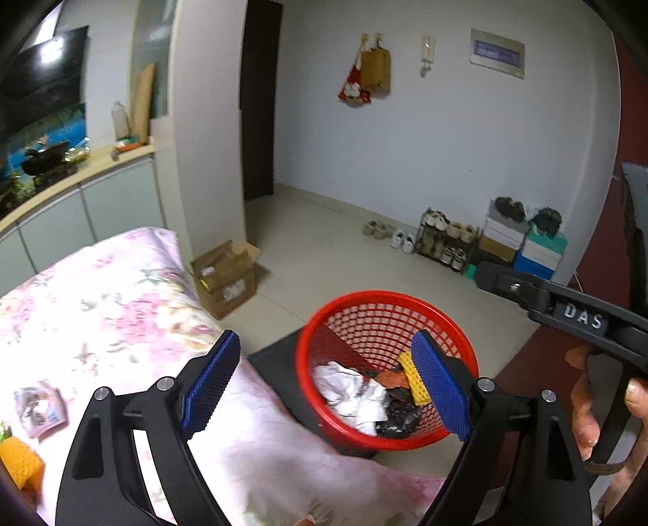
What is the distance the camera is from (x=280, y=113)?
1.979m

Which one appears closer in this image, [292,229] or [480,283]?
[480,283]

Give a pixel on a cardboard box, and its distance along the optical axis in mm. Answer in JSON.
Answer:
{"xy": [227, 279], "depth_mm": 1035}

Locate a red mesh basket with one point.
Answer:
(380, 308)

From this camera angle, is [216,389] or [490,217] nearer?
[216,389]

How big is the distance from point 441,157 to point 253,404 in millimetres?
1780

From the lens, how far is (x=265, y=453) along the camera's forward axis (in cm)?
14.0

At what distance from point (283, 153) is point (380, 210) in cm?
109.1

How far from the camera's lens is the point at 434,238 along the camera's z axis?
156.1 centimetres

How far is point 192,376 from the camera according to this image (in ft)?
0.235

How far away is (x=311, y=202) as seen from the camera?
227.3cm

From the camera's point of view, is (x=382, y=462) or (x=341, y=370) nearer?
(x=341, y=370)

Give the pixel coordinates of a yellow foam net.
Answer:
[411,378]

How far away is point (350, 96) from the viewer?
151.2cm

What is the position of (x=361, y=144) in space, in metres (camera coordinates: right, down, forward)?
(0.293, -0.966, 1.754)

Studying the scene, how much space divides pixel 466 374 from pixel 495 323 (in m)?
1.459

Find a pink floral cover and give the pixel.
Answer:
[101, 308]

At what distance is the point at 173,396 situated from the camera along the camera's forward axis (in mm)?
62

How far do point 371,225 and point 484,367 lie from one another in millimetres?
1265

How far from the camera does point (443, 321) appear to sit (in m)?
0.290

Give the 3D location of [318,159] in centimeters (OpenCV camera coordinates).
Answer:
(-4.5, -95.9, 204.2)

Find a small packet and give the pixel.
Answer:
[40, 407]
